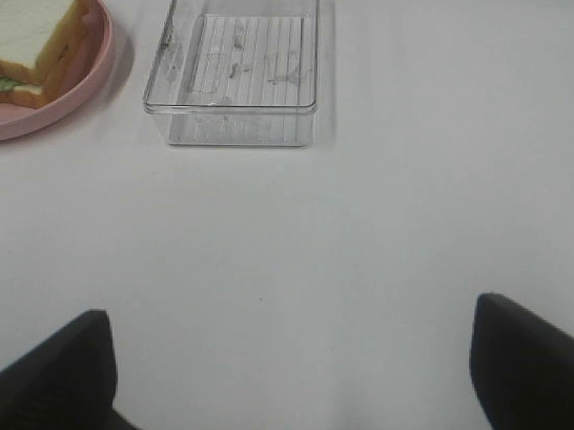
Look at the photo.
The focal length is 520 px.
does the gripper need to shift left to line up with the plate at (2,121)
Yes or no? Yes.
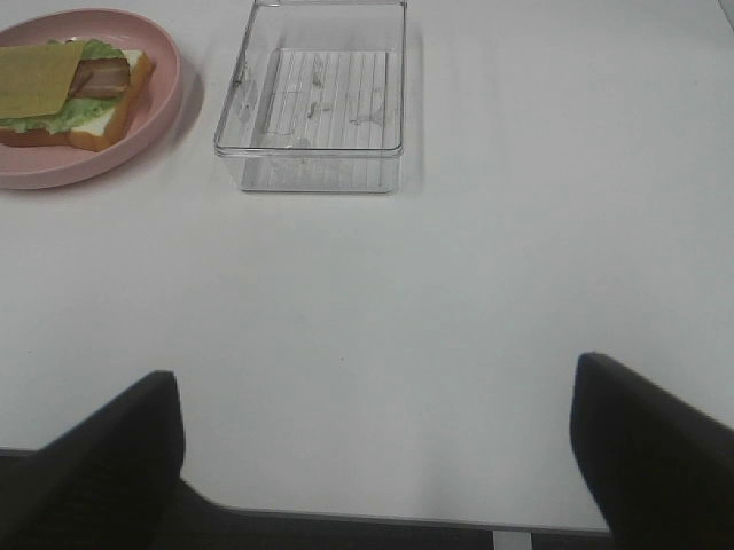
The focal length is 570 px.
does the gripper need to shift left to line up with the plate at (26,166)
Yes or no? Yes.
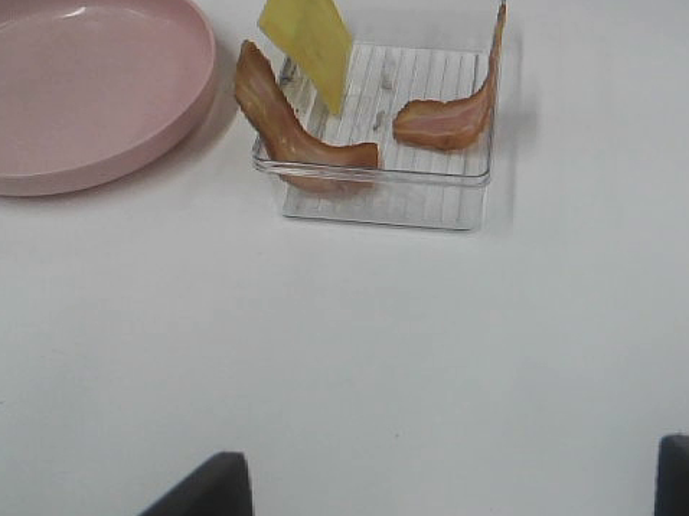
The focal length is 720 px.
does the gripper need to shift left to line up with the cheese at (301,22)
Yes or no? Yes.
